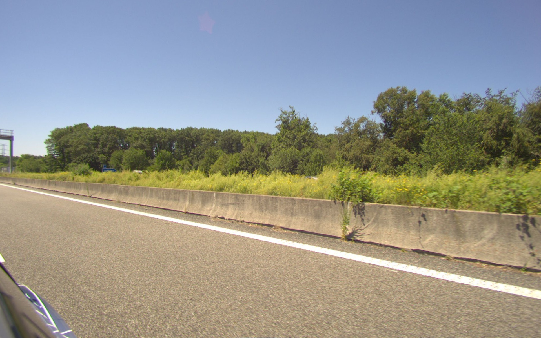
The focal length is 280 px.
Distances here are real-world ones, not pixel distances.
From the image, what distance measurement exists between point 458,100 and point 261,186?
176 feet

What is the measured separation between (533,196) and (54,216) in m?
12.7

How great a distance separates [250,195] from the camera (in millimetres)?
7958

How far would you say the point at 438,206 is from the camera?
5228 millimetres

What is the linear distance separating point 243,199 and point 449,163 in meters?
32.5

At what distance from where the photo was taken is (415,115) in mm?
42945

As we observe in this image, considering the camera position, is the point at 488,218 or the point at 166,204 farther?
the point at 166,204

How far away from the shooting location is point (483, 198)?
4.93 metres

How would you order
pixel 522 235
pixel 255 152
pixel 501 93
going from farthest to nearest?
pixel 255 152
pixel 501 93
pixel 522 235

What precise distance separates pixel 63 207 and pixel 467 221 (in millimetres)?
14071

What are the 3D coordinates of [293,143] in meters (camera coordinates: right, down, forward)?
(5.34, -4.70, 54.61)

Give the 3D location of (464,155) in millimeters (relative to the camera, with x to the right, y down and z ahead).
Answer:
(22255, -1330, 31551)

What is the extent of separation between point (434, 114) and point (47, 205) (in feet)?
158

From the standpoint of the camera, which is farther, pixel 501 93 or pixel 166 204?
pixel 501 93

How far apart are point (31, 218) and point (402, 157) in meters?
44.0

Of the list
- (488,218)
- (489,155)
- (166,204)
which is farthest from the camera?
(489,155)

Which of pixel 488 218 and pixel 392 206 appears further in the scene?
pixel 392 206

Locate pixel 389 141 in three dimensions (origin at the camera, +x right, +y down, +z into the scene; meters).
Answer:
(20.70, -4.27, 47.17)

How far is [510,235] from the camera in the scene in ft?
14.0

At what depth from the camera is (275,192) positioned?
25.2 feet

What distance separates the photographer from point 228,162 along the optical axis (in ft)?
228

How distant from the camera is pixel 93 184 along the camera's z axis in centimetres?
1616

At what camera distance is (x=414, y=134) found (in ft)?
143
